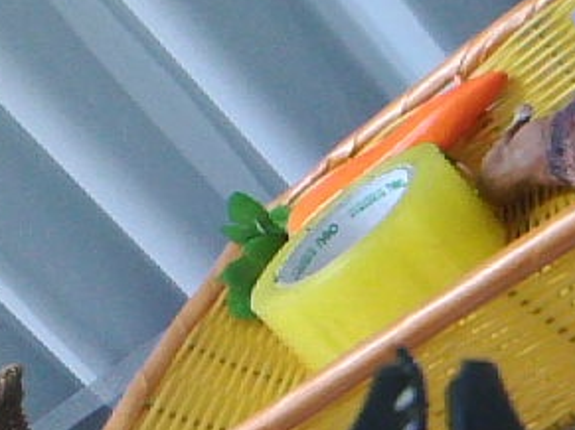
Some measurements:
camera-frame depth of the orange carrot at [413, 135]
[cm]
Somewhere near 48.8 cm.
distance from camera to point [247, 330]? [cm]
The camera is 49.3 cm from point [247, 330].
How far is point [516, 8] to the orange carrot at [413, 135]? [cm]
Somewhere around 8.3 cm.
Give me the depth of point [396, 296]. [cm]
About 40.3 cm.
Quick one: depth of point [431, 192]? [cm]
Approximately 41.5 cm.
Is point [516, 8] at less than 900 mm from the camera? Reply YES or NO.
YES.
